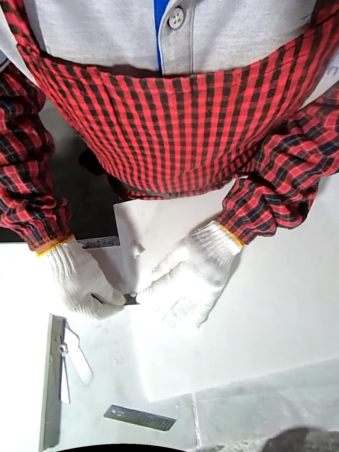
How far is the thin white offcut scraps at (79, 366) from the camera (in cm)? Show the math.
Endpoints: (65, 320), (67, 404)
True span: about 13.0 cm
Span in the image = sqrt((67 - 65)^2 + (404 - 320)^2) = 84 px
Focal length: about 220 px
Depth = focal length * true span / span in the image = 220 * 13.0 / 84 = 34.0 cm
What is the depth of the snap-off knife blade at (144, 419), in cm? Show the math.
Endpoints: (106, 410), (172, 425)
True span: about 9.9 cm
Span in the image = sqrt((172 - 106)^2 + (425 - 410)^2) = 68 px
Depth = focal length * true span / span in the image = 220 * 9.9 / 68 = 32.0 cm
